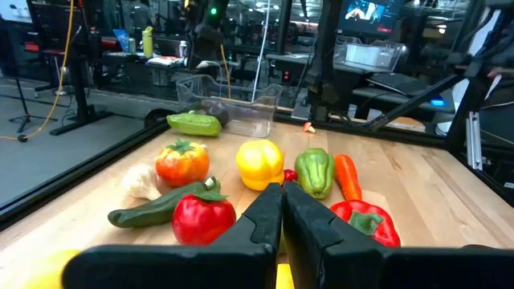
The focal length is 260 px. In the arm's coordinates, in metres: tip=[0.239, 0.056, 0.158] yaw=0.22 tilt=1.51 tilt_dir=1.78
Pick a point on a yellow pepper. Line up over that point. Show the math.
Yellow pepper: at (259, 157)
Where the gripper would land: below the image
Error right in the image ~ 0.002 m
Error up in the image ~ 0.274 m
Image right, in the arm's axes = (cos(yaw), sin(yaw)) = (cos(0.22), sin(0.22)) = (0.976, 0.218)
Image up, in the arm's axes = (-sin(yaw), cos(yaw)) = (-0.218, 0.976)
Move = error right * image right + error up * image up = 0.002 * (0.976, 0.218) + 0.274 * (-0.218, 0.976) = (-0.058, 0.268) m
New position = tip + move = (0.239, 0.056) + (-0.058, 0.268) = (0.181, 0.324) m
Distance to move = sqrt((-0.058)**2 + 0.268**2) = 0.274 m
Lined up to begin with (within 0.02 m)? 0.274 >= 0.02, so no
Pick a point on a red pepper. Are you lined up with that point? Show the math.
Red pepper: at (363, 215)
Where the gripper would land: below the image
Error right in the image ~ 0.108 m
Error up in the image ~ 0.124 m
Image right, in the arm's axes = (cos(yaw), sin(yaw)) = (cos(0.22), sin(0.22)) = (0.976, 0.218)
Image up, in the arm's axes = (-sin(yaw), cos(yaw)) = (-0.218, 0.976)
Move = error right * image right + error up * image up = 0.108 * (0.976, 0.218) + 0.124 * (-0.218, 0.976) = (0.078, 0.145) m
New position = tip + move = (0.239, 0.056) + (0.078, 0.145) = (0.317, 0.201) m
Distance to move = sqrt(0.078**2 + 0.145**2) = 0.165 m
Lined up (within 0.02 m)? 0.165 >= 0.02, so no
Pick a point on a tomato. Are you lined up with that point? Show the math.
Tomato: at (182, 159)
Where the gripper would land: below the image
Error right in the image ~ -0.114 m
Error up in the image ~ 0.259 m
Image right, in the arm's axes = (cos(yaw), sin(yaw)) = (cos(0.22), sin(0.22)) = (0.976, 0.218)
Image up, in the arm's axes = (-sin(yaw), cos(yaw)) = (-0.218, 0.976)
Move = error right * image right + error up * image up = -0.114 * (0.976, 0.218) + 0.259 * (-0.218, 0.976) = (-0.168, 0.228) m
New position = tip + move = (0.239, 0.056) + (-0.168, 0.228) = (0.071, 0.284) m
Distance to move = sqrt((-0.168)**2 + 0.228**2) = 0.283 m
Lined up (within 0.02 m)? 0.283 >= 0.02, so no
